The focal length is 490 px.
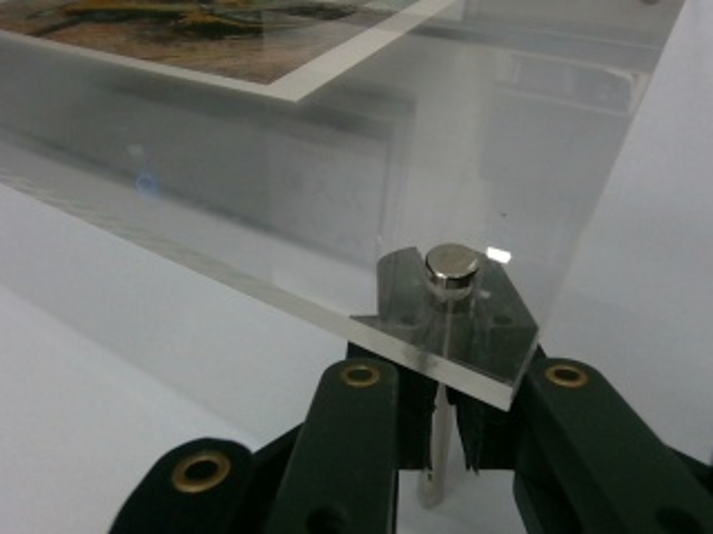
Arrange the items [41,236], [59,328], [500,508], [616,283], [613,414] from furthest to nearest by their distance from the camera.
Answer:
1. [41,236]
2. [59,328]
3. [616,283]
4. [500,508]
5. [613,414]

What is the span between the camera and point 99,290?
16.8cm

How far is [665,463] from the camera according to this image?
5.0 cm

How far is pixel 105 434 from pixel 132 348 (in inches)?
1.02

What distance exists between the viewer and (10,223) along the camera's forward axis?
19.8 centimetres

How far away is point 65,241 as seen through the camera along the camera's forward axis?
18.5 cm

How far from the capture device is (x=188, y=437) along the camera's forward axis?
0.131m

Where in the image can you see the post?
(433, 461)

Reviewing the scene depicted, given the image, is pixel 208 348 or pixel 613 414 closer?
pixel 613 414

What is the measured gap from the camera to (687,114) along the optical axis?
6.46 inches

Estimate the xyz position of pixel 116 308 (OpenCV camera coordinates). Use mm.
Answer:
(-77, 13, 162)

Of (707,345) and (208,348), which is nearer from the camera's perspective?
(707,345)

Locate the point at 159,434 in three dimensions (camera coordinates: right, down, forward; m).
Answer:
(-0.052, 0.045, 0.133)

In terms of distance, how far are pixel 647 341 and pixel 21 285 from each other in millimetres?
201

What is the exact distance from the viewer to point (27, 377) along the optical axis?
0.153 meters

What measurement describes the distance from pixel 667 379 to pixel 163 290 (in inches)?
5.85

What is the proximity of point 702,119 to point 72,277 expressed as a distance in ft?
0.746

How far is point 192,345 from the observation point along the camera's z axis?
0.147 meters
